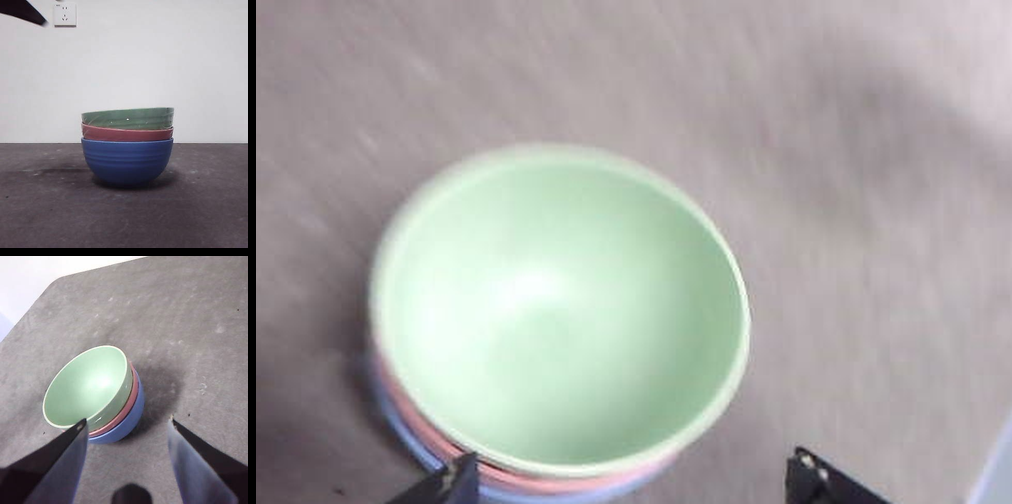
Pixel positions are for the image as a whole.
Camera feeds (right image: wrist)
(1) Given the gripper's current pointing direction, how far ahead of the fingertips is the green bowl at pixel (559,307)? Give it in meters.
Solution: 0.259 m.
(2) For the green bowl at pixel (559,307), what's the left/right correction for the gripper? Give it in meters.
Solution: 0.039 m left.
